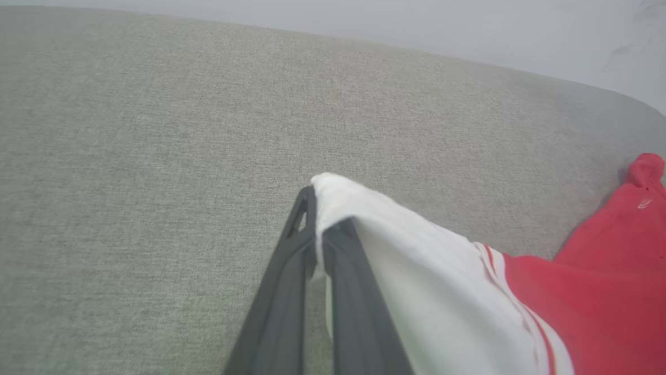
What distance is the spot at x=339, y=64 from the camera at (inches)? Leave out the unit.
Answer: 11.5
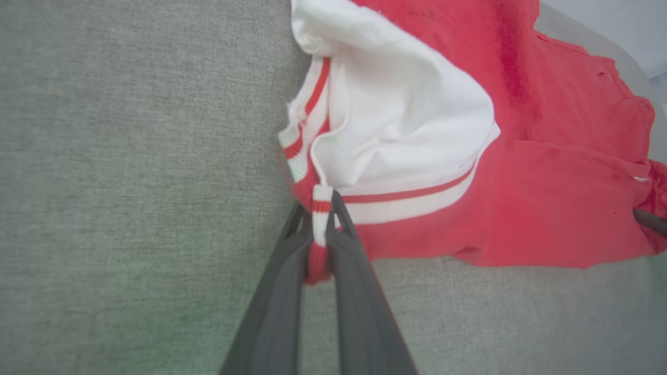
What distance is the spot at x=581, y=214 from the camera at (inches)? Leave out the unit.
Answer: 7.8
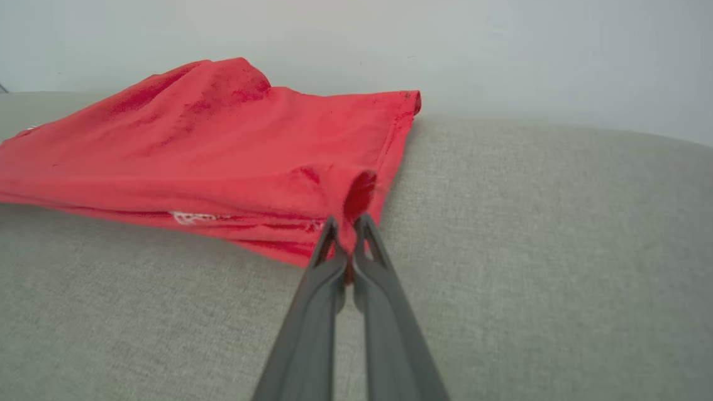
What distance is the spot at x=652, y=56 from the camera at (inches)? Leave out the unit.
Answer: 14.0
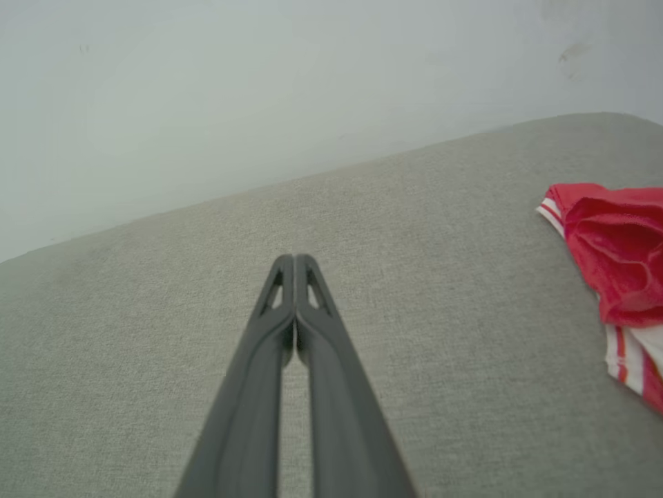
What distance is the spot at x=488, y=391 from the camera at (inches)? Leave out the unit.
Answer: 7.7
